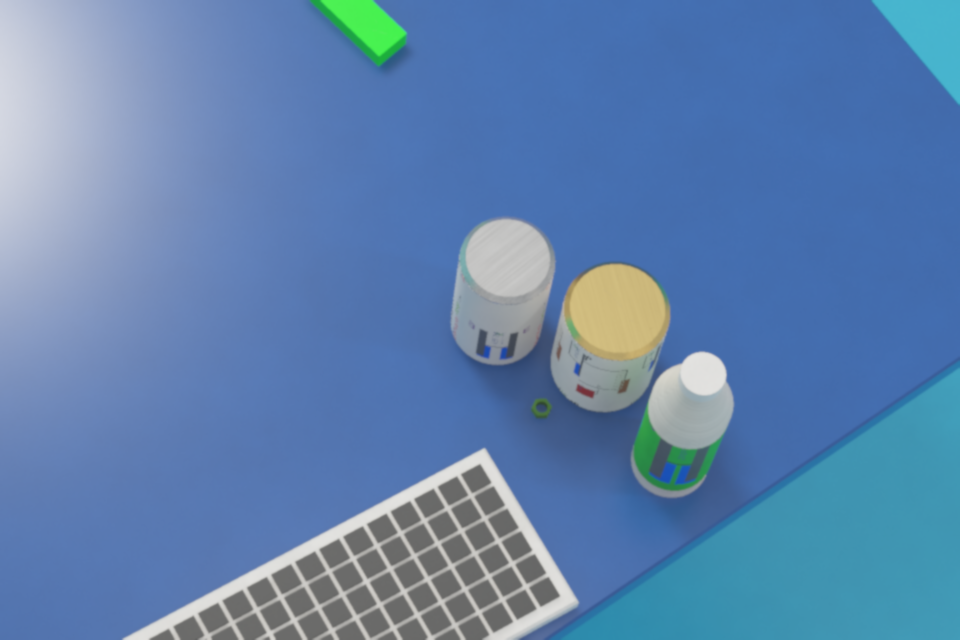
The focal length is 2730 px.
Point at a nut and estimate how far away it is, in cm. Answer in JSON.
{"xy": [545, 404], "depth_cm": 195.9}
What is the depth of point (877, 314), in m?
2.007
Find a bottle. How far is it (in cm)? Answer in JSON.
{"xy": [682, 426], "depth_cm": 182.4}
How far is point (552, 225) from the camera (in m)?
2.018
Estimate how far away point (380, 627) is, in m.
1.875
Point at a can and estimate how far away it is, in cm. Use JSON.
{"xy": [609, 336], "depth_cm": 186.7}
